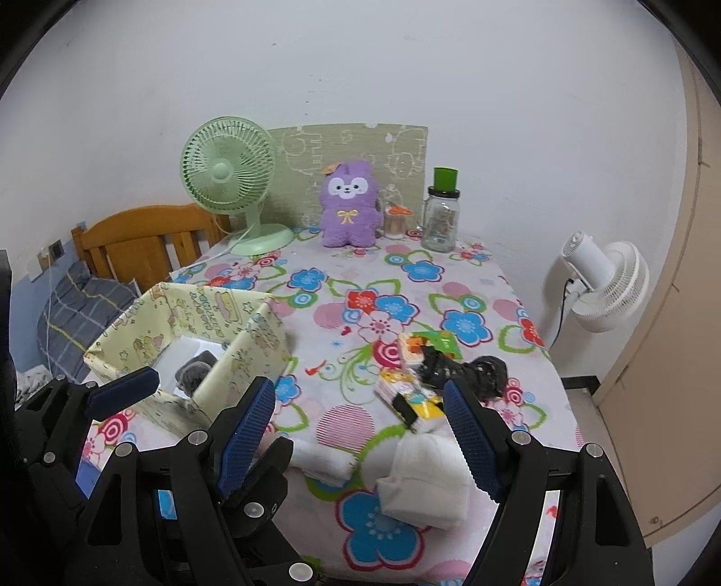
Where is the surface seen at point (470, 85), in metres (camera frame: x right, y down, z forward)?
(0.272, -0.543, 0.470)

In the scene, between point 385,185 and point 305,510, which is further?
point 385,185

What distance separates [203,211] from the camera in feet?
2.245

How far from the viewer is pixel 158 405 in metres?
0.187

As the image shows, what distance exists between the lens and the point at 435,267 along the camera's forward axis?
535 mm

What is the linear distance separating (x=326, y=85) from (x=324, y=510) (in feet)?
2.595

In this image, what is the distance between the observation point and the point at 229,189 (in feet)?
1.561

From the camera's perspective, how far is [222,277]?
519 mm

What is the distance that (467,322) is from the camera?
1.295ft

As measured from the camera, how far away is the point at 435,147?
588mm

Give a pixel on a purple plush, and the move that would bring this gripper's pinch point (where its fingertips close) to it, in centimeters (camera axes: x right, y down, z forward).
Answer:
(349, 208), offset (-2.0, -25.8, 45.4)

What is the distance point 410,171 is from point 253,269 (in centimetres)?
44.6

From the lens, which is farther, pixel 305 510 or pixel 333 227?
pixel 333 227

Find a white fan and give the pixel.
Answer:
(604, 284)

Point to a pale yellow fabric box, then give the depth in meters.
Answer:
[253,356], 0.246 meters

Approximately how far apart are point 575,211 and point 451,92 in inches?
19.47

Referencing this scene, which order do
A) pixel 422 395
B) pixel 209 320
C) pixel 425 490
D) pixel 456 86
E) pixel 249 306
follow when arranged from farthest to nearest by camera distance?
pixel 456 86 > pixel 209 320 > pixel 249 306 > pixel 422 395 > pixel 425 490

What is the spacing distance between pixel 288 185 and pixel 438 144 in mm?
406

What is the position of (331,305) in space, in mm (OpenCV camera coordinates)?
(-42, -5, 433)

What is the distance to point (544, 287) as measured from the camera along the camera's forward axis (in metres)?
0.762
